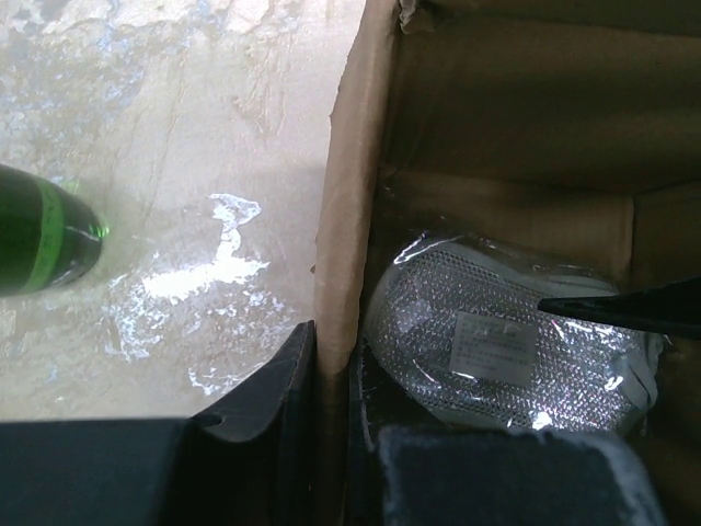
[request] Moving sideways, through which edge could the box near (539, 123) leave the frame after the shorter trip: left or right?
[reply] Right.
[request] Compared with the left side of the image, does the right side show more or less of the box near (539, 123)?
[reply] More.
